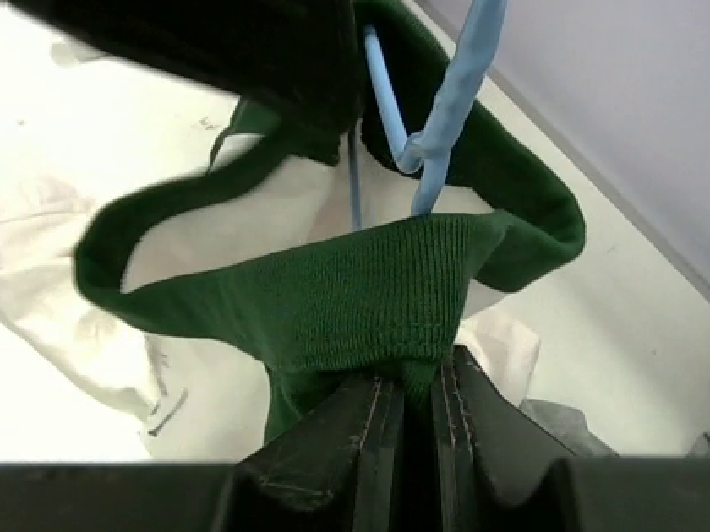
The camera sees the point at x=641, y=130 at a depth of 23.9 in.
The image puts the point at x=606, y=345 at a depth of 21.1 in.
The z-distance from the camera to the point at x=286, y=335 is 5.3 in.
The front-to-back separation from the point at x=590, y=431 back to the point at x=639, y=169 is 5.4 in.
The image puts the point at x=286, y=282 at a depth of 5.3 in.
